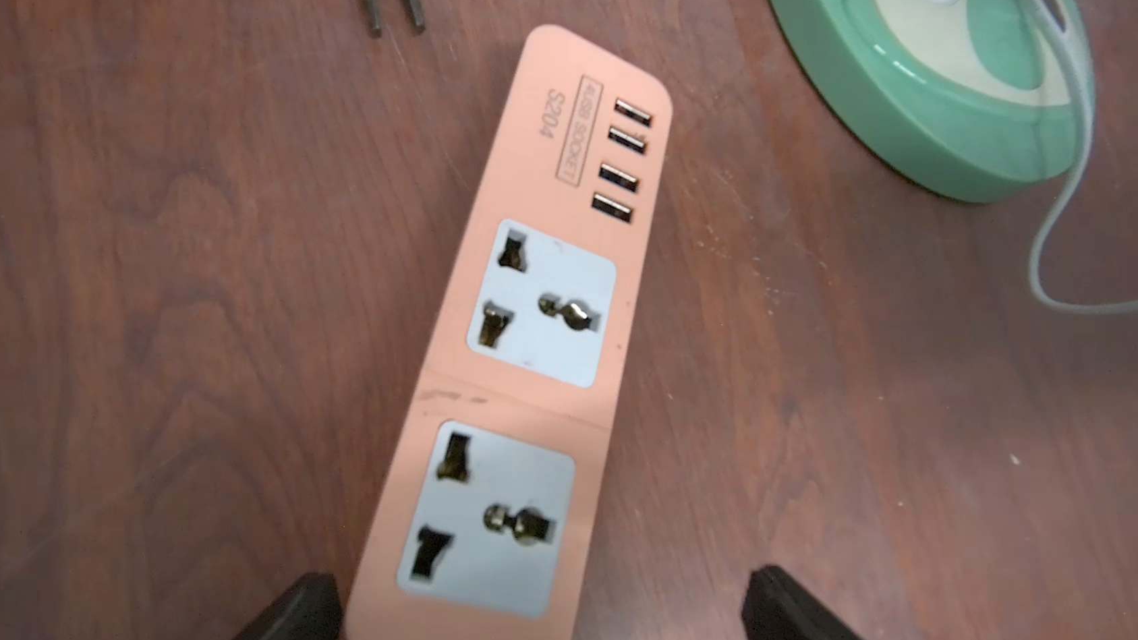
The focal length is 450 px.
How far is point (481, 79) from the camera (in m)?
0.151
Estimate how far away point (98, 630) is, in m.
0.097
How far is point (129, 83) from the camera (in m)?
0.119
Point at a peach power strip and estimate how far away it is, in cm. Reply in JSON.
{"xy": [467, 586], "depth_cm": 9.3}
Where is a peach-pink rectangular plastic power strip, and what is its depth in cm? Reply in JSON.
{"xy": [575, 161], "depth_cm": 12.2}
